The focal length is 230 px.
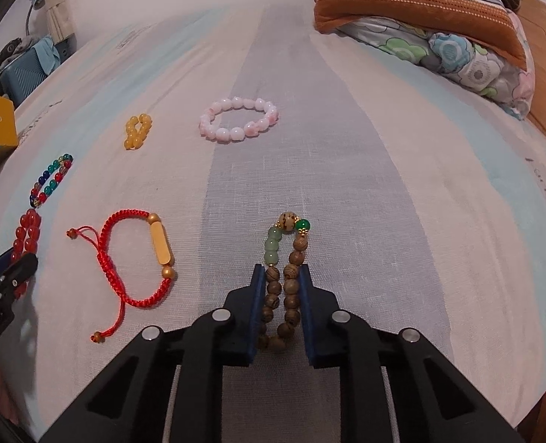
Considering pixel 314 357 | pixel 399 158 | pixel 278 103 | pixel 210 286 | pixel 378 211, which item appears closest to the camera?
pixel 314 357

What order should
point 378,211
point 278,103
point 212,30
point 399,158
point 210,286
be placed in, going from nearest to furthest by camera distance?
1. point 210,286
2. point 378,211
3. point 399,158
4. point 278,103
5. point 212,30

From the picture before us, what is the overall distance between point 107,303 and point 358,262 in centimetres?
15.1

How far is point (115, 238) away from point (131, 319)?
0.179 feet

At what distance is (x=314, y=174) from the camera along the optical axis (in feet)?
0.522

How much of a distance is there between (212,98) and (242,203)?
0.520 ft

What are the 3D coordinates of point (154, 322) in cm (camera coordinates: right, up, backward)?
(-6.4, -5.4, -10.3)

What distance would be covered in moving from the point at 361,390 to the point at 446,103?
43.8 centimetres

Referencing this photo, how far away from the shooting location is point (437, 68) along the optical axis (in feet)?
1.377

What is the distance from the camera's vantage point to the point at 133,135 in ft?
0.598

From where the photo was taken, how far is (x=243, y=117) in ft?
0.640

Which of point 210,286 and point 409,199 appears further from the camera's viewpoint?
point 409,199

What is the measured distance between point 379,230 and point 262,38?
0.546 meters

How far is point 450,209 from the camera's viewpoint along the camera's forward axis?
0.479 feet

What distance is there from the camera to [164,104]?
0.225 meters

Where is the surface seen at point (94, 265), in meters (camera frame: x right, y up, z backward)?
(-0.117, -0.029, -0.115)

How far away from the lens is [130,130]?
188mm

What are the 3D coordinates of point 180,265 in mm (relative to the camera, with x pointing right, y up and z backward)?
(-52, -25, -120)

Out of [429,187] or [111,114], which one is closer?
[429,187]

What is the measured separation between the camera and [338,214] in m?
0.141

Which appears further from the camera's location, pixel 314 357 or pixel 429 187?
pixel 429 187

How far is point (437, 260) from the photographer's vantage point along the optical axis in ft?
0.404

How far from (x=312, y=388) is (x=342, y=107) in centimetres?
24.7
